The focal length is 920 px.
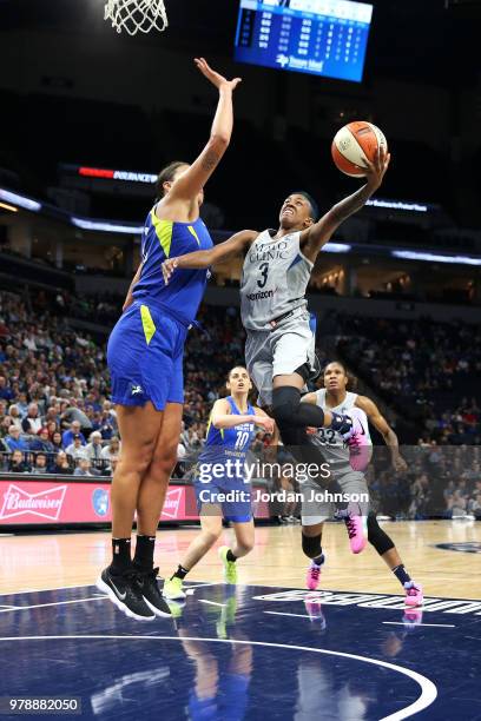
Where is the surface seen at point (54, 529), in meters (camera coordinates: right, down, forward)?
(-3.22, 2.93, 15.95)

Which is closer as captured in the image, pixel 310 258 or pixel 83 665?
pixel 83 665

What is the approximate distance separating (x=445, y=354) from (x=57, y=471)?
22.5 meters

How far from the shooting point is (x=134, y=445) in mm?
4785

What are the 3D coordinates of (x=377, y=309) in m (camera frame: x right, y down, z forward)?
(5.63, -2.10, 37.78)

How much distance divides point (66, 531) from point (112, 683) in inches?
456

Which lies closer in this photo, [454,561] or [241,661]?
[241,661]

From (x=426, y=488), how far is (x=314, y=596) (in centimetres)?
1663

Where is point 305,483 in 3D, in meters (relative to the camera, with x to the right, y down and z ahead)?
(0.62, 1.17, 8.75)

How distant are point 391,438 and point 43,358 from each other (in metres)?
14.0

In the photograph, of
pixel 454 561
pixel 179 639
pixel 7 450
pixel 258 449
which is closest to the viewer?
pixel 179 639

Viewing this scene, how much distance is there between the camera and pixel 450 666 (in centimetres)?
522

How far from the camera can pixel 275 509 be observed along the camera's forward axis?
20234 mm

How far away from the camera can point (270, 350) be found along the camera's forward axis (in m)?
6.22

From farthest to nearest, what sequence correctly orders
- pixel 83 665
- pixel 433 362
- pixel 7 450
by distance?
pixel 433 362 → pixel 7 450 → pixel 83 665

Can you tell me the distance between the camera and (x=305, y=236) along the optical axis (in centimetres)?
606

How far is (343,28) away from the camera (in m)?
29.0

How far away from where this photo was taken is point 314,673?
16.5ft

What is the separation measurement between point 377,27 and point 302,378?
103 feet

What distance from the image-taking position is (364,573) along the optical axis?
10820 millimetres

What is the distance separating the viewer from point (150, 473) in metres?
4.91

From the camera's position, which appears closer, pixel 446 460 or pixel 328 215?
pixel 328 215

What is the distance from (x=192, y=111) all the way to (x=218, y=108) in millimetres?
36184
